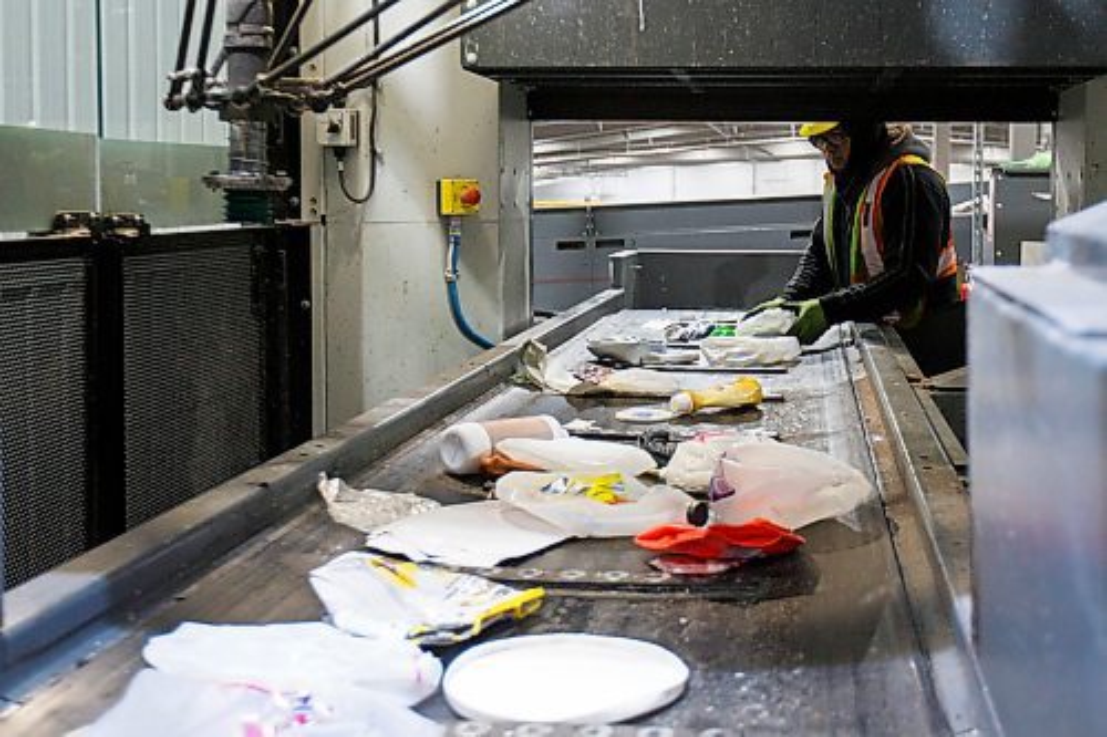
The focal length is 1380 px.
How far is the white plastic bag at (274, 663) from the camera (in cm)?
122.1
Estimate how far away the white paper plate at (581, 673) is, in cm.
121.0
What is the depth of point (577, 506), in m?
1.768
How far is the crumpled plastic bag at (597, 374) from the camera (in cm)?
291.4
